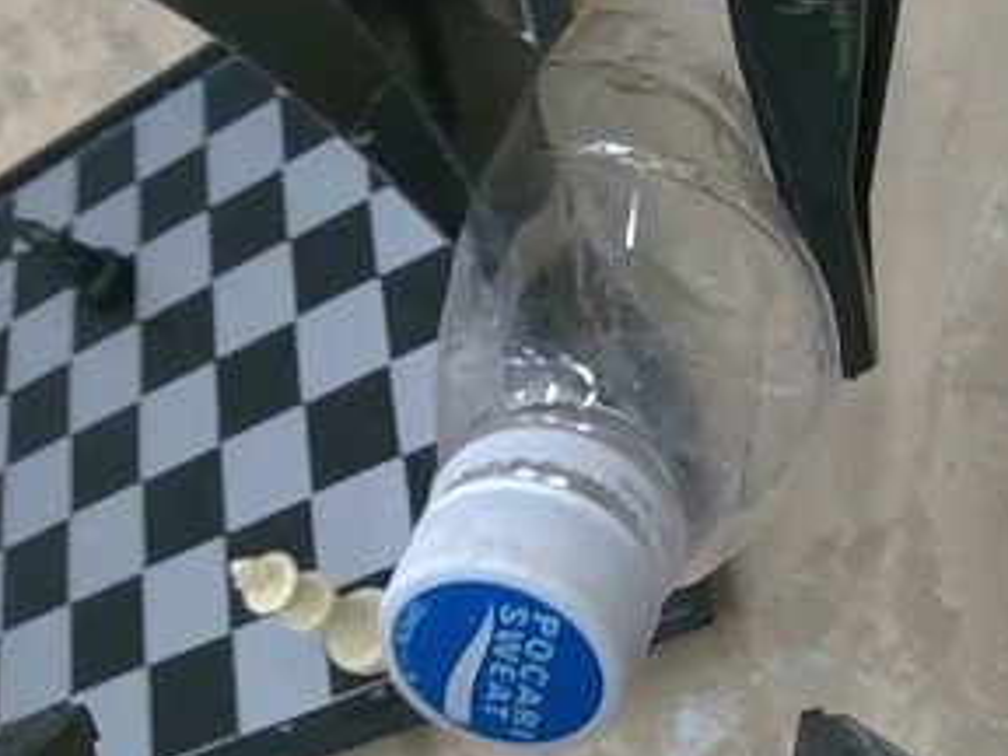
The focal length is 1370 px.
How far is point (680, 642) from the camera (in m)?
0.381
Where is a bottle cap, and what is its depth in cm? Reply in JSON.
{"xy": [537, 572], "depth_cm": 14.3}
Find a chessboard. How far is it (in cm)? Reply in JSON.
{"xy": [208, 421], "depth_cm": 47.9}
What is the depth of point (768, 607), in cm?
37.1
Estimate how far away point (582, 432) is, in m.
0.161
